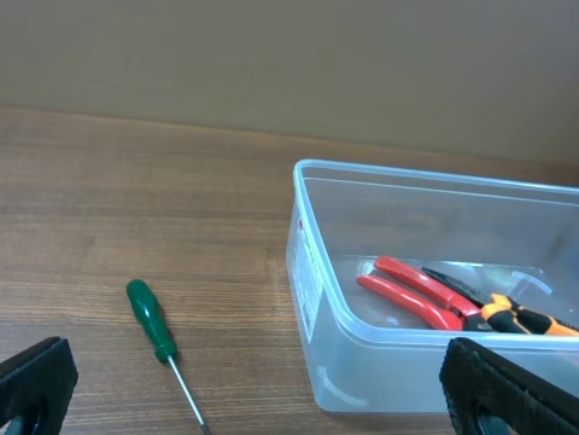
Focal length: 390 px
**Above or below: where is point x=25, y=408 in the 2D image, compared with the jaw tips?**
Point x=25, y=408 appears below the jaw tips in the 2D image.

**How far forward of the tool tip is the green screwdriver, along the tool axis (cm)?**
Roughly 15.8 cm ahead of the tips.

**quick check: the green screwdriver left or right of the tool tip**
Left, no doubt.

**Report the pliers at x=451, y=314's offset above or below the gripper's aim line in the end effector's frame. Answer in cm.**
The gripper should go 14.0 cm down.

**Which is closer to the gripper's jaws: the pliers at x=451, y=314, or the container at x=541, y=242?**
The pliers.

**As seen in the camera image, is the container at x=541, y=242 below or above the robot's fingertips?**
In the camera image, the container at x=541, y=242 is above the robot's fingertips.

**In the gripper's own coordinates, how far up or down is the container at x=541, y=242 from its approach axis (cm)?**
Move the gripper 12.9 cm down.

